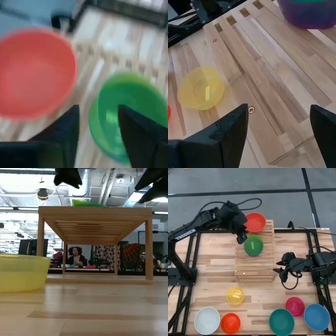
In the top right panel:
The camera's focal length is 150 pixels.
how much do we shift the wrist sideways to center the fingers on the purple bowl located at (318, 10)
(Unit: inches)

Something like 1.8 inches right.

What's the forward offset of the purple bowl located at (318, 10) from the fingertips along the tool axis (inches)?

Close to 3.5 inches.

Self-check: in my camera frame, up or down to aim at the purple bowl located at (318, 10)?

Up, in its own frame.

